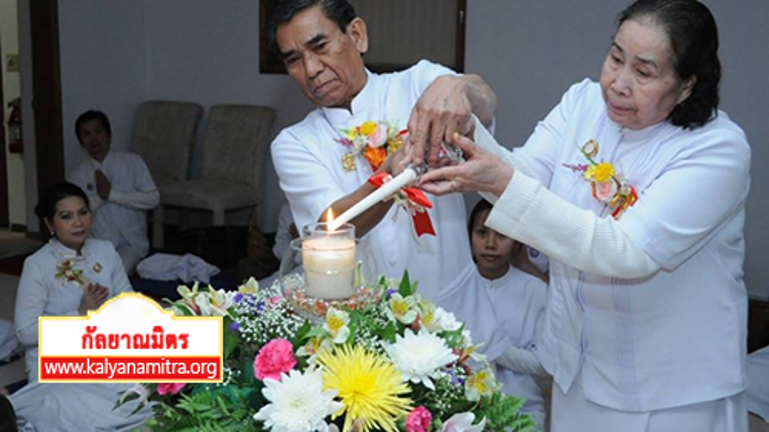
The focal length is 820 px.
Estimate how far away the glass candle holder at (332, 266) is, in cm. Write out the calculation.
Edges: (324, 223), (324, 300)
Physical span ≈ 10.4 cm
Span in the image = 300 - 223 = 77 px
Distance = focal length · physical span / span in the image = 820 · 10.4 / 77 = 110.8 cm
